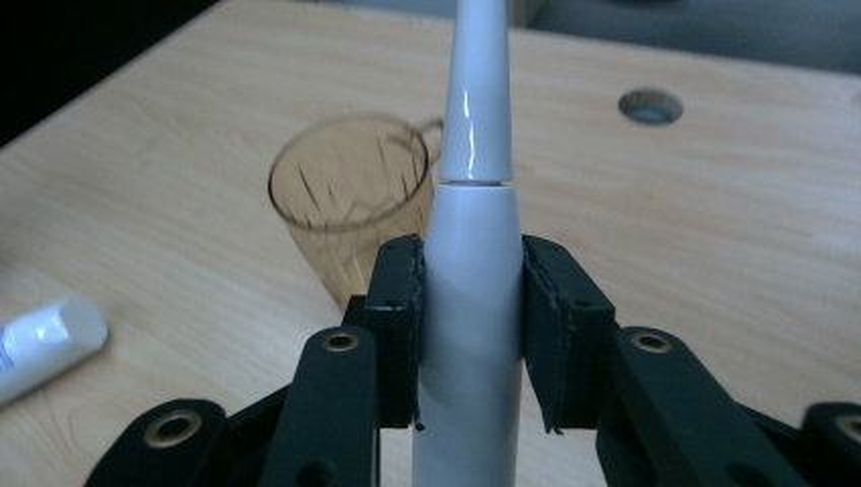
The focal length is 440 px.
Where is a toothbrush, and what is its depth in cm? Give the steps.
Pixel: (464, 443)
Opposite edges: (427, 241), (520, 247)
Size in pixels = sqrt((520 - 427)^2 + (247 - 241)^2) = 93 px
Actual size: about 1.9 cm
Distance = focal length * actual size / size in pixels = 440 * 1.9 / 93 = 9.0 cm
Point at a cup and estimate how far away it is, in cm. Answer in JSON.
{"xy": [350, 187], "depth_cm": 25.3}
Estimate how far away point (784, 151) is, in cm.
31.2
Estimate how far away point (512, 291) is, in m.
0.089
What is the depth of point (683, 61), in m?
0.389
